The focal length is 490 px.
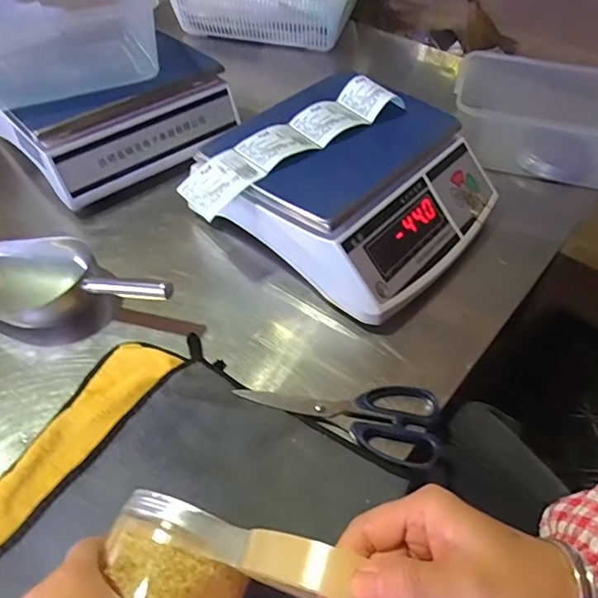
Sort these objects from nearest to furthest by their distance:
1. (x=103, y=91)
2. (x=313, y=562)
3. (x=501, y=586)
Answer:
(x=501, y=586), (x=313, y=562), (x=103, y=91)

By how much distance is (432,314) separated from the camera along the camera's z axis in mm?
541

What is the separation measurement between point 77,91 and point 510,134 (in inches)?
23.52

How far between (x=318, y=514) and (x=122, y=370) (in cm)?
22.9

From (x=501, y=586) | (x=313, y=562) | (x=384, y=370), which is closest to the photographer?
(x=501, y=586)

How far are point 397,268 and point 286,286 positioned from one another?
0.131m

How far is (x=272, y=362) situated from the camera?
19.96 inches

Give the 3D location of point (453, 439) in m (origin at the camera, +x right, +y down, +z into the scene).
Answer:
(0.150, 0.136, 0.480)

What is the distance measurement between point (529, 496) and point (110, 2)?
0.812m

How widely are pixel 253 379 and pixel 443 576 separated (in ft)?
0.971

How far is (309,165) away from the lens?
550 mm

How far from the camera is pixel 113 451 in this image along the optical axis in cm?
42.7

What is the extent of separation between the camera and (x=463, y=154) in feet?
2.024

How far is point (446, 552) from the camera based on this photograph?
0.772ft

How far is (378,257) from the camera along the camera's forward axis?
0.519 metres

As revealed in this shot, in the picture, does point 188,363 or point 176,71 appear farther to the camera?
point 176,71

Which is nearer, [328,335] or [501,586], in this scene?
[501,586]

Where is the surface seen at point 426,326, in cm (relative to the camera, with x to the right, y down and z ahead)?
(13.8, 3.0, 53.3)

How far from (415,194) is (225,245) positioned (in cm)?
23.9

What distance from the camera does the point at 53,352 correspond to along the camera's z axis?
0.511 meters

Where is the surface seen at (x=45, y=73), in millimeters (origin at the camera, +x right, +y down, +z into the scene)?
(-363, -322, 706)

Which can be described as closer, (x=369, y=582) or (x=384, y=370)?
(x=369, y=582)

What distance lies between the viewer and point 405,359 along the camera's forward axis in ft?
1.676
